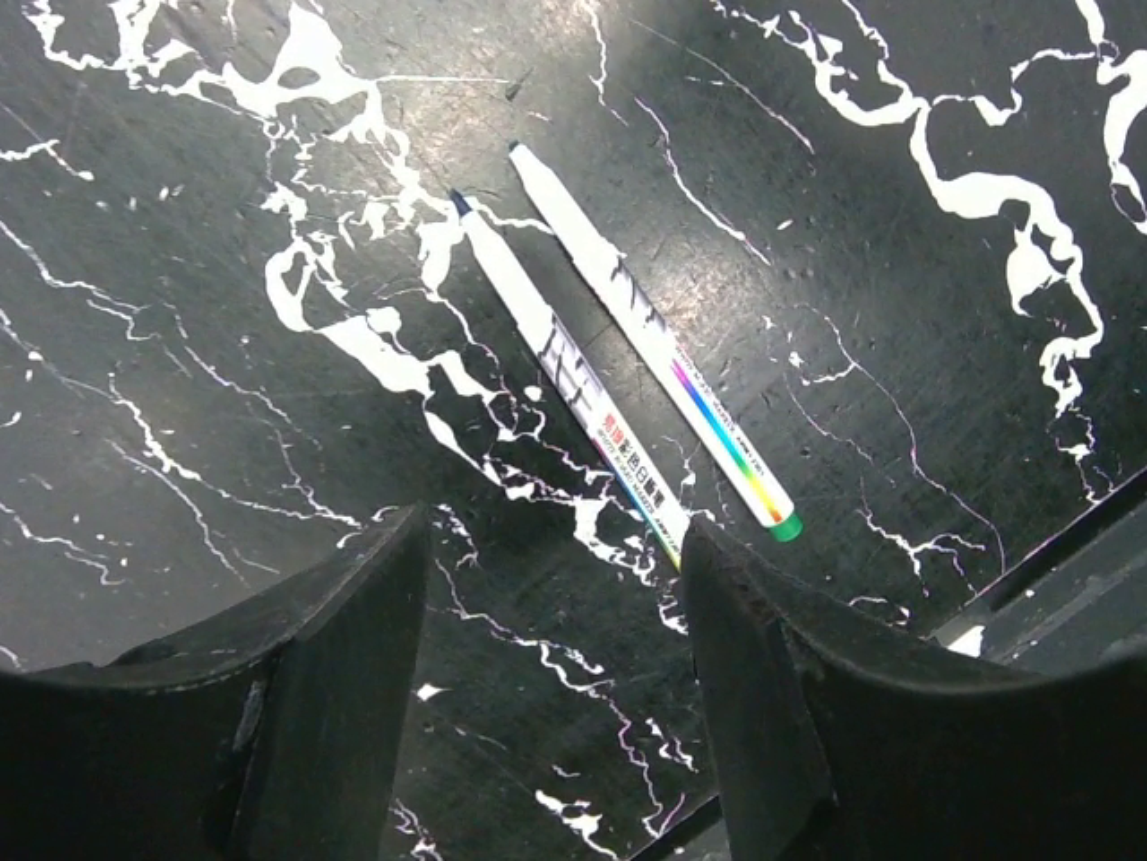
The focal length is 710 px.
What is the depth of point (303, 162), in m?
0.169
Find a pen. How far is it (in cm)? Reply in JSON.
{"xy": [599, 260], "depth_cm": 17.4}
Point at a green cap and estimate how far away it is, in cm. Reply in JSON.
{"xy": [791, 528], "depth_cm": 19.8}
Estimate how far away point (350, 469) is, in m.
0.192
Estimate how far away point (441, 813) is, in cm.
22.6
